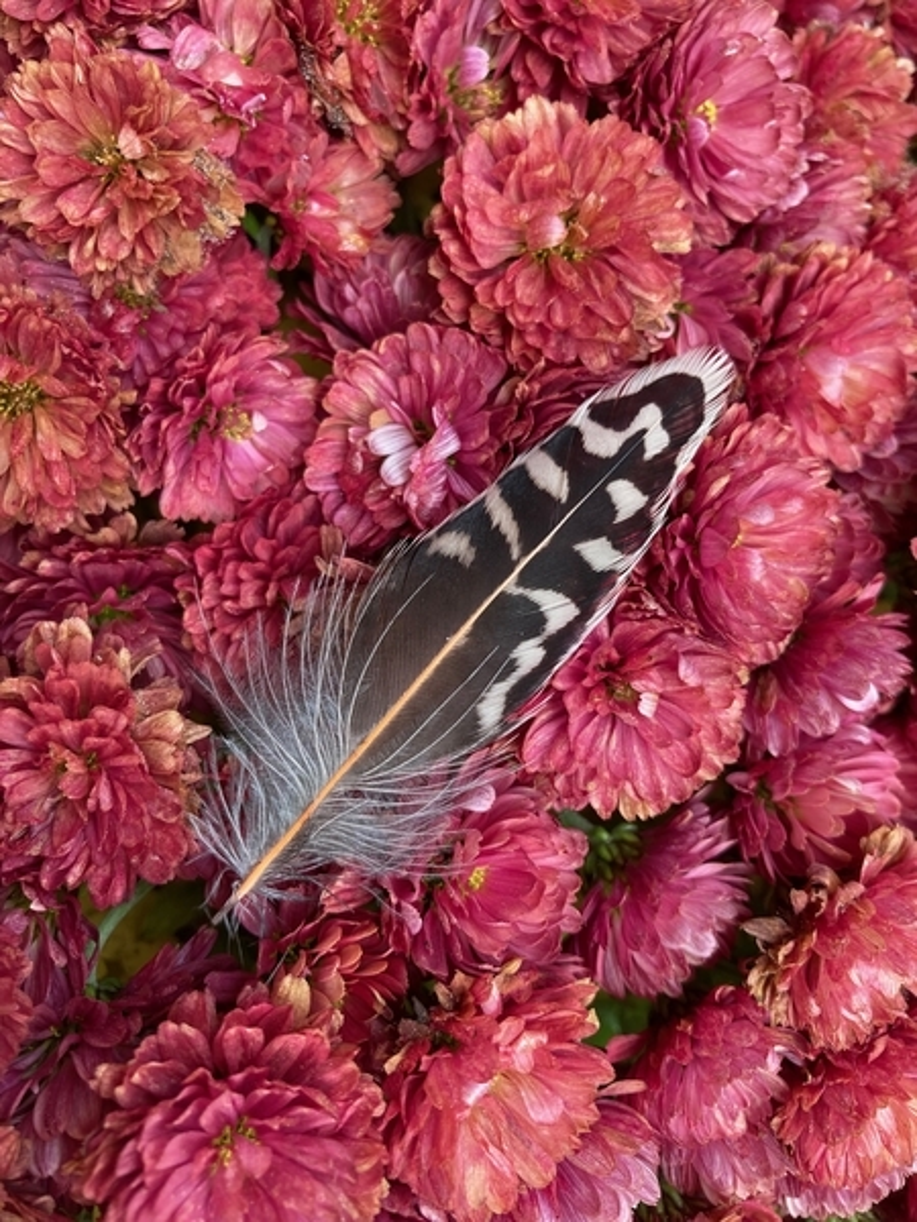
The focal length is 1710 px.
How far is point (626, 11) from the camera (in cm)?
27.4
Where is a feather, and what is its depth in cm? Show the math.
Position in the image: (447, 638)
Edge pixels: (231, 903), (724, 357)
Size in pixels = √((724 - 231)² + (903 - 357)²) = 736 px
Actual size ≈ 11.3 cm
Depth = focal length · actual size / size in pixels = 1710 · 11.3 / 736 = 26.3 cm
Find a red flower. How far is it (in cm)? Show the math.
Position in the image: (559, 237)
Edge pixels: (496, 121), (626, 359)
Size in pixels = √((626 - 496)² + (359 - 121)²) = 271 px
Actual size ≈ 4.3 cm
Depth = focal length · actual size / size in pixels = 1710 · 4.3 / 271 = 27.1 cm
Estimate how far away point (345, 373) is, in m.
0.273
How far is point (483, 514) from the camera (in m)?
0.264
